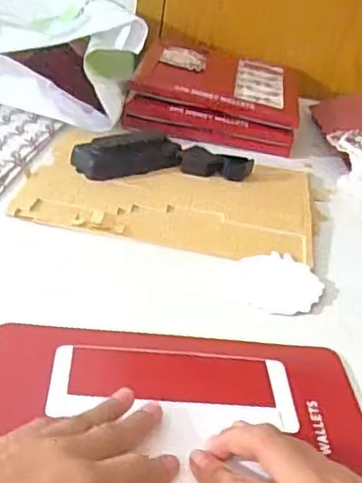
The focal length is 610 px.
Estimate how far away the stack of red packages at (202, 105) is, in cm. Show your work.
Edges: (129, 80), (299, 118)
True size ≈ 21.1 cm
Apparent size = sqrt((299 - 129)^2 + (118 - 80)^2) = 174 px
Depth = focal length * true size / apparent size = 610 * 21.1 / 174 = 74.0 cm
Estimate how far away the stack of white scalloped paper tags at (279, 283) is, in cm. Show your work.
Edges: (234, 283), (324, 283)
True size ≈ 6.9 cm
Apparent size = 324 - 234 = 90 px
Depth = focal length * true size / apparent size = 610 * 6.9 / 90 = 46.8 cm
